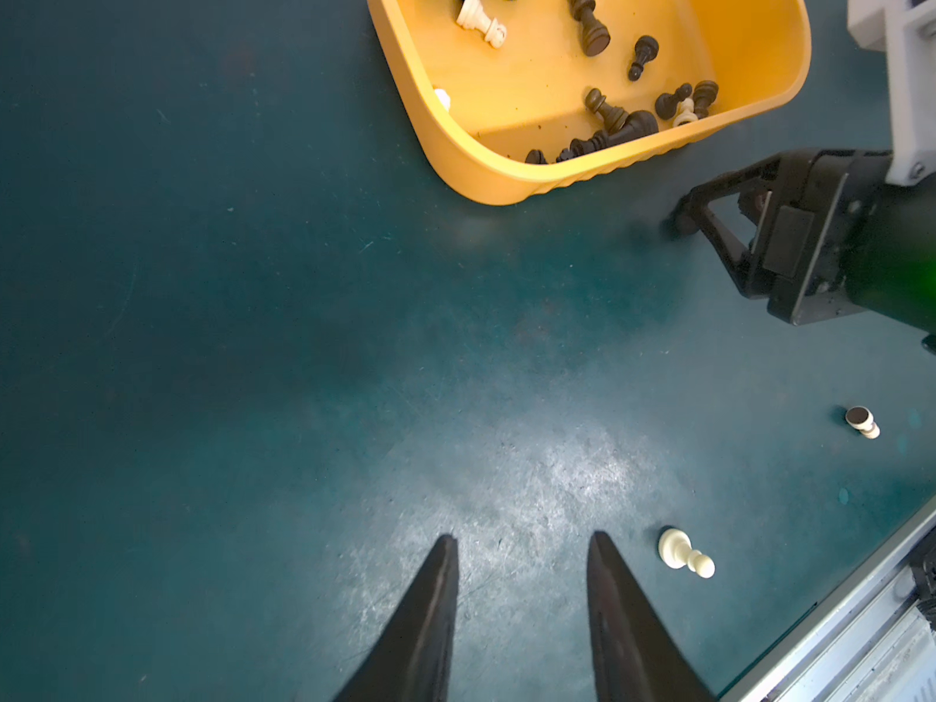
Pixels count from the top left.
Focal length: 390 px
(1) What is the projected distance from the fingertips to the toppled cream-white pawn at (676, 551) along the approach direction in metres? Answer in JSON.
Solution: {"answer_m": 0.098}
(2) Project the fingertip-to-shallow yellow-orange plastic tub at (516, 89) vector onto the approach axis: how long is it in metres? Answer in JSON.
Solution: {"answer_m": 0.206}
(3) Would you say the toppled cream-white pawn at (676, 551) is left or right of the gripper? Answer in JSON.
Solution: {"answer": "right"}
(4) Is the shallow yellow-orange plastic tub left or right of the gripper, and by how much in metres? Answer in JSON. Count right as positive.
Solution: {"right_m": -0.003}
